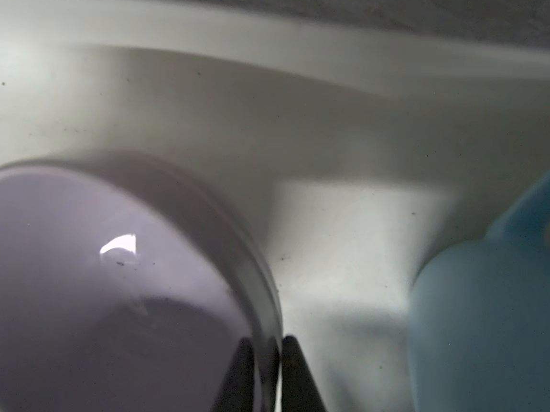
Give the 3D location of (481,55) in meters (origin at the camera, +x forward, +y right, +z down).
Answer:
(0.124, 0.082, -0.056)

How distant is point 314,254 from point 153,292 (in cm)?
7.0

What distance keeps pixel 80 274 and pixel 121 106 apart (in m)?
0.074

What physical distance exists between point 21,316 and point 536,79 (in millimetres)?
210

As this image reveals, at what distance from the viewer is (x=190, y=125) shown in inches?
5.77

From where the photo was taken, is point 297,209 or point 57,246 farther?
point 297,209

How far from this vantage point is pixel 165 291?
0.128 metres

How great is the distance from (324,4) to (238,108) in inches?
2.16

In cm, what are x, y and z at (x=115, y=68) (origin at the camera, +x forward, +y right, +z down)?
(14.6, -7.6, -6.1)

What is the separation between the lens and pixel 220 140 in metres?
0.146

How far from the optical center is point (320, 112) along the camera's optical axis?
137 millimetres

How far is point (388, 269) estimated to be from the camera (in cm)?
14.8

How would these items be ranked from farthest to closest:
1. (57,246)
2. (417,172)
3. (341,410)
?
(341,410)
(417,172)
(57,246)

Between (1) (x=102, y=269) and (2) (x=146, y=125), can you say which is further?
(2) (x=146, y=125)

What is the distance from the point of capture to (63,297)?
123 millimetres

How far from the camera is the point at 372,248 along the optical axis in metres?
0.147

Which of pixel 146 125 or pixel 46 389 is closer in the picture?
pixel 46 389

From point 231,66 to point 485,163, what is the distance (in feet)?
0.375

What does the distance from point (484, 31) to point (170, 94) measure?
13.4cm

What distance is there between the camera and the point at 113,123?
15.1cm

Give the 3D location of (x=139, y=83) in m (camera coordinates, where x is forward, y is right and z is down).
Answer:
(0.146, -0.064, -0.055)

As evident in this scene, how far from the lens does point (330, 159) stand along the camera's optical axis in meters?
0.141

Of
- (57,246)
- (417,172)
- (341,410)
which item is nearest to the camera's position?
(57,246)
